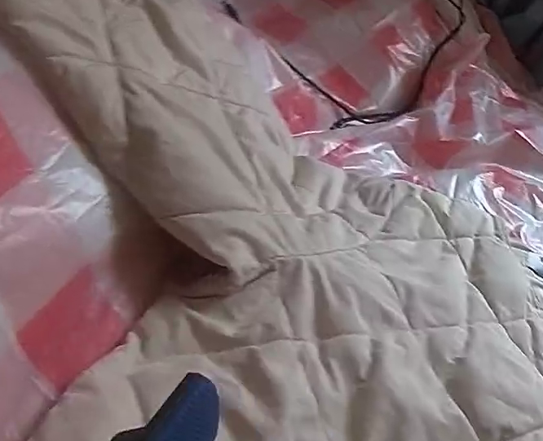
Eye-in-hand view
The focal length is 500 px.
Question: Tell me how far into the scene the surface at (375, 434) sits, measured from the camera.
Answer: approximately 0.252 m

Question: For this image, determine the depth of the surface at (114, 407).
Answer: approximately 0.204 m

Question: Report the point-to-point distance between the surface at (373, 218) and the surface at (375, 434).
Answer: approximately 0.202 m

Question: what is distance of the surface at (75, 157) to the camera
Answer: approximately 0.257 m

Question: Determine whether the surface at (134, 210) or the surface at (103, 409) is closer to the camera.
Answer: the surface at (103, 409)

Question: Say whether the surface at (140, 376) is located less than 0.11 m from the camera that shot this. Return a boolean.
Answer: false

